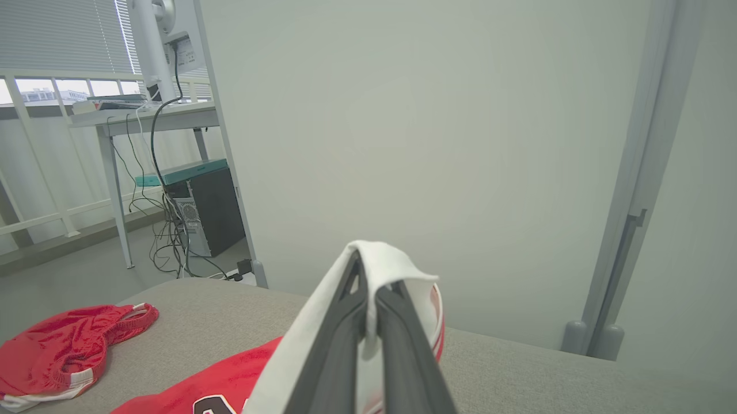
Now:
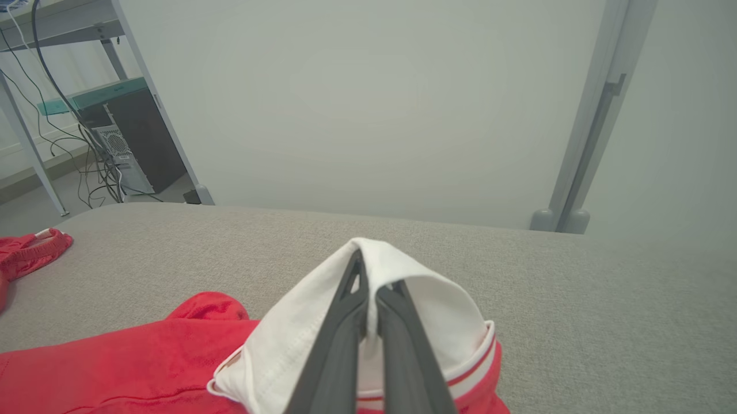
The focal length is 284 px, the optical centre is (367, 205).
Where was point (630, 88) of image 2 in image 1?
[653, 219]
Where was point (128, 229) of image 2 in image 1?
[204, 308]
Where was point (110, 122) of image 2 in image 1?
[189, 195]
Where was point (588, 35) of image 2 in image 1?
[608, 173]
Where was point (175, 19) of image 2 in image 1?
[262, 132]
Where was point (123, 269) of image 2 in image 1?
[202, 350]
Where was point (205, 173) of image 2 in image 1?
[261, 250]
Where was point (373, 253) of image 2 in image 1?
on the gripper
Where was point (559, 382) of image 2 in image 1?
out of view
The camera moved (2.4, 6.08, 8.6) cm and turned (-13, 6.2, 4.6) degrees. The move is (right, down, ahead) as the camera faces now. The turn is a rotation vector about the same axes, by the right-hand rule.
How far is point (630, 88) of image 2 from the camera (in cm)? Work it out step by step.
In image 1: (653, 219)
Lens distortion: too large to triangulate
Depth by eye ≈ 44.7 cm
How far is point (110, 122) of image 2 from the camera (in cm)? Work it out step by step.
In image 1: (189, 195)
Lens distortion: too large to triangulate
Depth by eye ≈ 92.0 cm
